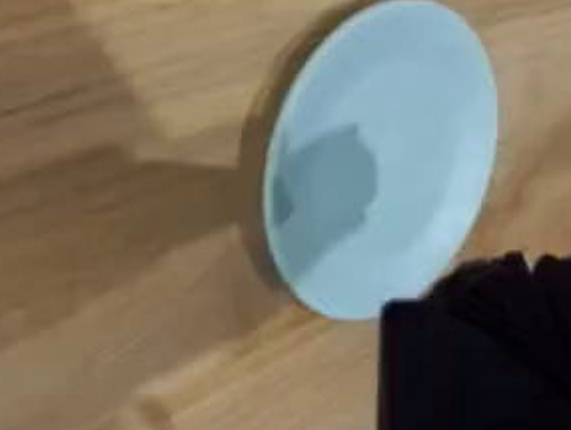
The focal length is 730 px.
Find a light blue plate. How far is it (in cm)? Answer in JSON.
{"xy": [384, 137], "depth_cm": 25.5}
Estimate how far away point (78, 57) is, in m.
0.177
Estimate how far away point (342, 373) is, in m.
0.283
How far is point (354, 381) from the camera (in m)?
0.291
